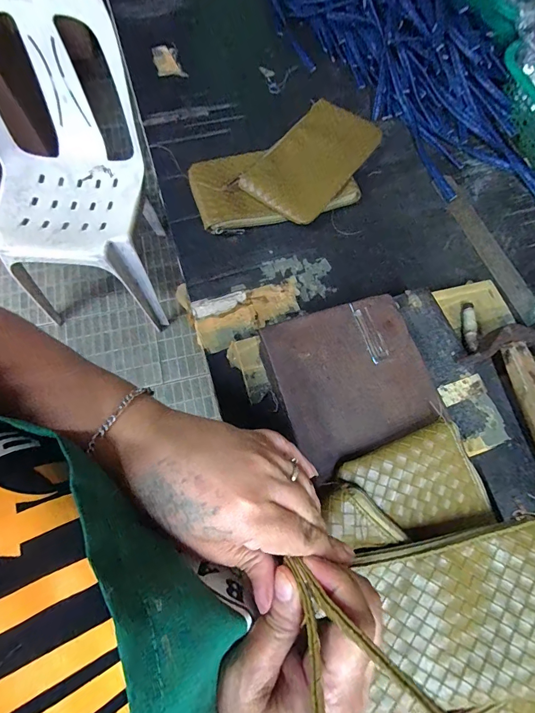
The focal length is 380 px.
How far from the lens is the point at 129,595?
133 mm

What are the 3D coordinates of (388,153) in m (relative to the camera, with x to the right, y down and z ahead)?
(0.168, -0.283, 0.523)

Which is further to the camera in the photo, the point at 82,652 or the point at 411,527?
the point at 411,527

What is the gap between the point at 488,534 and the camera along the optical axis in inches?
10.81

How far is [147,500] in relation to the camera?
180 millimetres

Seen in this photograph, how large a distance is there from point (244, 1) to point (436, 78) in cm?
35.4

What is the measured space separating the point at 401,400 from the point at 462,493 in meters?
0.085

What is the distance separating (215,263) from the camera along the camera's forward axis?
0.465 m

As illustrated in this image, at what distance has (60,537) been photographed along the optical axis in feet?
0.480

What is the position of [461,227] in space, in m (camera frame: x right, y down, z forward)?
(0.253, -0.168, 0.489)

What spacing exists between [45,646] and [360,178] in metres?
0.534

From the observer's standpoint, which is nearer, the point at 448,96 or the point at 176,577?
the point at 176,577

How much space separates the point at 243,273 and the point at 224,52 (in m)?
0.406

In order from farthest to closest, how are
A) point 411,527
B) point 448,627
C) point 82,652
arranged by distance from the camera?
1. point 411,527
2. point 448,627
3. point 82,652

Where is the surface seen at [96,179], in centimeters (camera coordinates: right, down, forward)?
(-47.6, -49.2, 104.7)

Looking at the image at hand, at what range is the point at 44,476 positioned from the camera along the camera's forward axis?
0.155 metres

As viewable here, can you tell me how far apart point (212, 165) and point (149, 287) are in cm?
69.4

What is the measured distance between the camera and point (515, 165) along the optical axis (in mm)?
518

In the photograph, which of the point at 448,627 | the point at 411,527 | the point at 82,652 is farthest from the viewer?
the point at 411,527

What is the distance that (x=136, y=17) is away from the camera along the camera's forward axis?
0.652 metres

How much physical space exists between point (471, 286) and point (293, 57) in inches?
18.04

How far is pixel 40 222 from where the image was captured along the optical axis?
1011 millimetres

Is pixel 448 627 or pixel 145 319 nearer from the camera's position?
pixel 448 627
